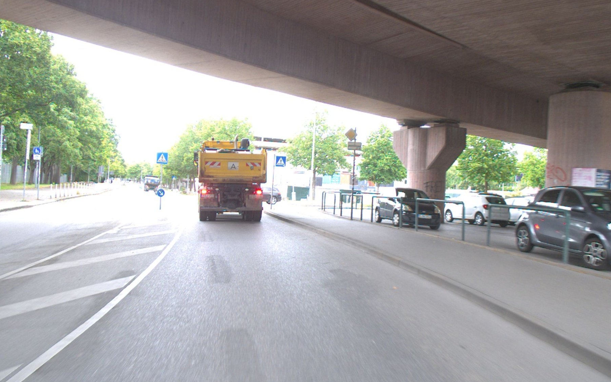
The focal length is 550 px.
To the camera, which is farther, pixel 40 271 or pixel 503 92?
pixel 503 92

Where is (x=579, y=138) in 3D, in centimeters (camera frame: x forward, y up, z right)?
(1724, 159, 864)

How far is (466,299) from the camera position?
7.34 m

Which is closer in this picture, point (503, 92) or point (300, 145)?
point (503, 92)

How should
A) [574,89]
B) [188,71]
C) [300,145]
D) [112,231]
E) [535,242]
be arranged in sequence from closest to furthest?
1. [535,242]
2. [112,231]
3. [574,89]
4. [188,71]
5. [300,145]

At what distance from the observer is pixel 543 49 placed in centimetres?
1487

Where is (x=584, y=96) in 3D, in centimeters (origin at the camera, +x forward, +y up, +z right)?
(1719, 283, 876)

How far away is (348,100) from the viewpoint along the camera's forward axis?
970 inches

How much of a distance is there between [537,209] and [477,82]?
55.7ft

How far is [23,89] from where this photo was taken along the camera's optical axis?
34073 mm

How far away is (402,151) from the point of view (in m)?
29.0

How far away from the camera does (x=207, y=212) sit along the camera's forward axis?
21062 mm

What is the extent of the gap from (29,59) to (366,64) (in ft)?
58.4

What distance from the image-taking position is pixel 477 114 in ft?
90.3

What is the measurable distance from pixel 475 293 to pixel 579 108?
12371mm

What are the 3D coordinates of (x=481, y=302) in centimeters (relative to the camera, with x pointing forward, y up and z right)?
(712, -138, 228)

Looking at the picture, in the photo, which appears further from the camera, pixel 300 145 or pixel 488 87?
pixel 300 145

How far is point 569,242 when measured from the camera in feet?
34.9

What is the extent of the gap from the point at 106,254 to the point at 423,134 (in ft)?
63.6

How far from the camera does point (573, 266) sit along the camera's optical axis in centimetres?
998

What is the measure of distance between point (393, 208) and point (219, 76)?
8.62 meters

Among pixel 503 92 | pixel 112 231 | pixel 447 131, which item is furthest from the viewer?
pixel 503 92

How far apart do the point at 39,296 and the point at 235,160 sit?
13.2 meters
